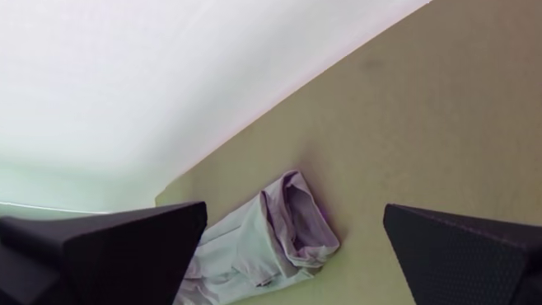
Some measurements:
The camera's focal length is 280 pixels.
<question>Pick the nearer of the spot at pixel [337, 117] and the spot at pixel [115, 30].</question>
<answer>It's the spot at pixel [115, 30].</answer>
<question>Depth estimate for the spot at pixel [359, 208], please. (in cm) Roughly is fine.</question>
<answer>Maybe 40cm.</answer>
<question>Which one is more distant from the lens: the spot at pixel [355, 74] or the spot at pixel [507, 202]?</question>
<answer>The spot at pixel [355, 74] is the more distant one.</answer>
